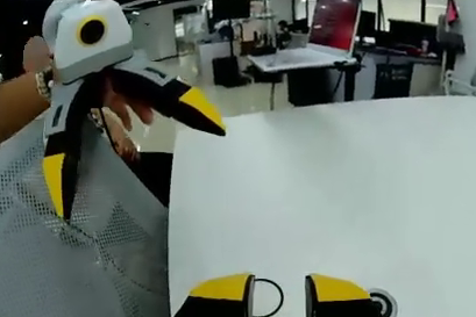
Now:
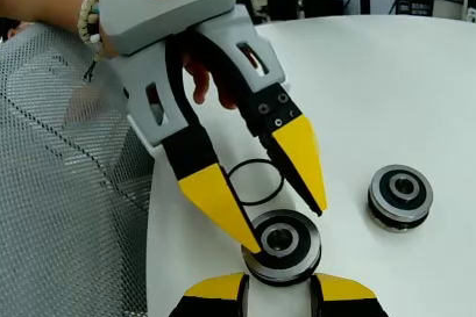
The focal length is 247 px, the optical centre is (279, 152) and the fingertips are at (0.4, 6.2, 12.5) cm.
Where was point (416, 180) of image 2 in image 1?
[384, 301]
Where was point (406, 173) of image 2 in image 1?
[378, 294]
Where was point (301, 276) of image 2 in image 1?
out of view
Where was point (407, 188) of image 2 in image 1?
[379, 307]
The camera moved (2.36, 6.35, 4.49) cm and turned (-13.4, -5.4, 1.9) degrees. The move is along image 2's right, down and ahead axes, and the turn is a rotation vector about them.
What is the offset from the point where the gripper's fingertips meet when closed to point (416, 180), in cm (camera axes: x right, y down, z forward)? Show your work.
Same point in image 1: (384, 301)
Lens distortion: too large to triangulate
Depth ≈ 13.8 cm
Right of the camera ≈ 8.6 cm
Down from the camera ≈ 1.8 cm
From the fingertips = (right, down, depth) - fingertips = (8.6, 1.8, 13.8) - (0.4, 6.2, 12.5) = (8.2, -4.4, 1.3) cm
Is that point where the fingertips would close? no
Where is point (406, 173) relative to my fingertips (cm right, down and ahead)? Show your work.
Same point in image 1: (378, 294)
Lens distortion: too large to triangulate
Depth ≈ 14.3 cm
Right of the camera ≈ 8.1 cm
Down from the camera ≈ 1.3 cm
From the fingertips = (right, down, depth) - fingertips = (8.1, 1.3, 14.3) - (0.4, 6.2, 12.5) = (7.7, -4.9, 1.8) cm
Is that point where the fingertips would close? no
